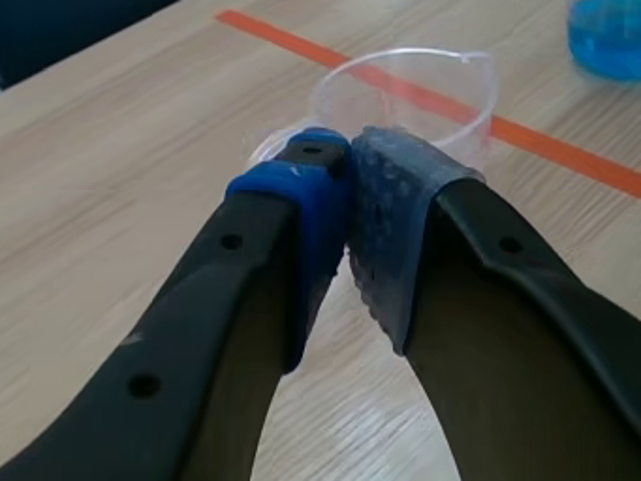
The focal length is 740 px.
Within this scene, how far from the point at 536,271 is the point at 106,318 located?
0.374 metres

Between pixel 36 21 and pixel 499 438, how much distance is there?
0.732 m

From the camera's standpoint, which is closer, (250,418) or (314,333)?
(250,418)

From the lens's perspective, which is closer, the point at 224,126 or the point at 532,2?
the point at 224,126

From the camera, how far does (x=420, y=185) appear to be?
80 mm

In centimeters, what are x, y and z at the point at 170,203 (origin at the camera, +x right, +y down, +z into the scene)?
(-9.8, -2.4, 47.8)

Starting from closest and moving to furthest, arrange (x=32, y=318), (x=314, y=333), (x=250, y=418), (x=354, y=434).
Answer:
(x=250, y=418), (x=354, y=434), (x=314, y=333), (x=32, y=318)

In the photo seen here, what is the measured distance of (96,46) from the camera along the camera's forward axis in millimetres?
663

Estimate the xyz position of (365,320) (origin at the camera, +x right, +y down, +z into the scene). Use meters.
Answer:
(0.022, 0.040, 0.383)

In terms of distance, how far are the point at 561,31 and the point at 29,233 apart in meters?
0.412

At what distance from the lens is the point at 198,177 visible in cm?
49.4

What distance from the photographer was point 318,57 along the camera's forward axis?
0.581 meters

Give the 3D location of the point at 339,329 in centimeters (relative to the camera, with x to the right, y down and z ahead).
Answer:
(0.9, 4.4, 38.0)

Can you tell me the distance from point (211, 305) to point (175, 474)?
0.016 m

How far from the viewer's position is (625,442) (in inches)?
2.00

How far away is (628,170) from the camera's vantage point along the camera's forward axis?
434 millimetres

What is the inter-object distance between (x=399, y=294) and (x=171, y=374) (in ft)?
0.128

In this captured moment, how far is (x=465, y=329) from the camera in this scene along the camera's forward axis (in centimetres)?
7.4

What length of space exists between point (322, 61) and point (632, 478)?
55.1cm

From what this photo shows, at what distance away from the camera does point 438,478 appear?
1.043 ft

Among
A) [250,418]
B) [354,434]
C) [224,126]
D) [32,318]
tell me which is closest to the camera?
[250,418]

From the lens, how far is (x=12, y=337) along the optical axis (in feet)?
1.348

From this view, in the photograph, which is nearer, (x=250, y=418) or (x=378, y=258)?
(x=250, y=418)
